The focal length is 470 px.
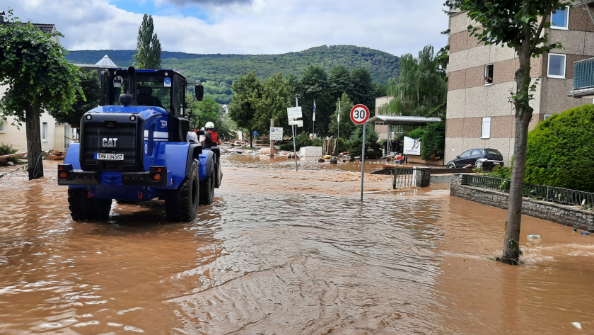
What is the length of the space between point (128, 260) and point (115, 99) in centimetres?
485

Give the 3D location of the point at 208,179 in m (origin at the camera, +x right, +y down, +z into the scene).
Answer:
(-2.13, 0.29, 11.45)

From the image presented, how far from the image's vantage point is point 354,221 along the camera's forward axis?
10367 mm

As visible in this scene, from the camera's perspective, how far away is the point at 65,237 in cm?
781

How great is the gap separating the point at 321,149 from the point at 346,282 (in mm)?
36364

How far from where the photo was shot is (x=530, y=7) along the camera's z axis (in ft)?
21.3

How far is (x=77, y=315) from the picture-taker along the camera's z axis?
4.40m

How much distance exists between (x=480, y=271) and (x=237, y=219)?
17.3 ft

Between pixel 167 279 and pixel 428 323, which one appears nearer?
pixel 428 323

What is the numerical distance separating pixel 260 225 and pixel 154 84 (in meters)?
3.81

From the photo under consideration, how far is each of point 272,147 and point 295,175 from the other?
819 inches

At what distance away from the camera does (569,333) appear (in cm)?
439

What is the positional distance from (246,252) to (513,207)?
405 cm

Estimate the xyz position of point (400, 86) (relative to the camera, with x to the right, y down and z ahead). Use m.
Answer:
(11.18, -8.78, 51.09)

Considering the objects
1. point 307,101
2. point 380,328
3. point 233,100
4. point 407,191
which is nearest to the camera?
point 380,328

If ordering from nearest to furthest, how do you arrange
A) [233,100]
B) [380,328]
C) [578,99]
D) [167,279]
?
[380,328] < [167,279] < [578,99] < [233,100]

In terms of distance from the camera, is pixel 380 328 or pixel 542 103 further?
pixel 542 103

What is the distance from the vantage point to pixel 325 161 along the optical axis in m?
36.2

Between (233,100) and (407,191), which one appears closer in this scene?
(407,191)

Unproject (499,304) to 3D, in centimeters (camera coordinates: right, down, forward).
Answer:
(219, 149, 512)

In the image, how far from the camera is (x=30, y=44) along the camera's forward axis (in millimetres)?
15664

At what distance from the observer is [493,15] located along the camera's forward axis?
6.94m

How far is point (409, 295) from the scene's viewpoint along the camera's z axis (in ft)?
17.6
